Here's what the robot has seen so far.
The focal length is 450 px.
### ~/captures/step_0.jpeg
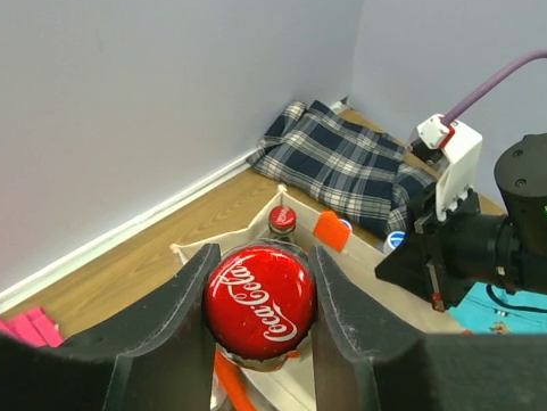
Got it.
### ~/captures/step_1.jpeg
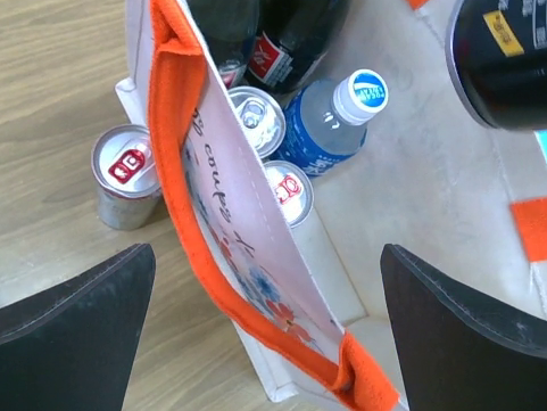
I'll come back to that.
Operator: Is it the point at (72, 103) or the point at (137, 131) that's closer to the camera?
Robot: Pretty sure it's the point at (137, 131).
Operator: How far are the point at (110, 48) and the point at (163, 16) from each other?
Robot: 27.7 centimeters
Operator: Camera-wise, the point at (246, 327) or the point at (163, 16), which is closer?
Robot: It's the point at (163, 16).
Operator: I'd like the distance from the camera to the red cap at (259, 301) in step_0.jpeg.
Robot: 9.6 centimeters.
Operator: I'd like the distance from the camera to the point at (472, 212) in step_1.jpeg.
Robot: That's 30.5 centimeters.
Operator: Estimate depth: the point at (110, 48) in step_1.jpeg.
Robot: The depth is 44.7 centimeters.
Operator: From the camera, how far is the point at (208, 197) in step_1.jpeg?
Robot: Roughly 29.0 centimeters from the viewpoint.
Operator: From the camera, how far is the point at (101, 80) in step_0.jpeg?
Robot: Estimated at 60.7 centimeters.
